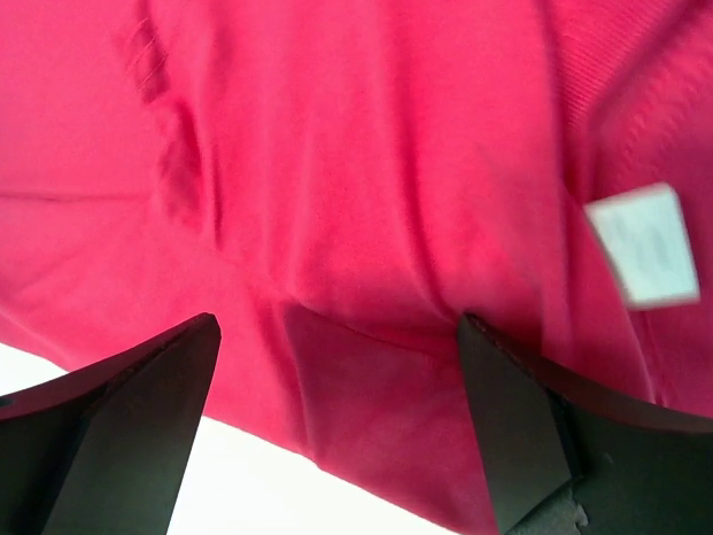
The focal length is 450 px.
how far away is the spot at column 354, row 121 from the camera in this shot
=> 0.147 metres
Where in the image do you see a white label, and how far from the camera (in metres)?
=> column 644, row 245, 0.114 metres
Depth reading at the spot at column 488, row 64?
=> 0.126 metres
Locate the red cloth with one point.
=> column 357, row 201
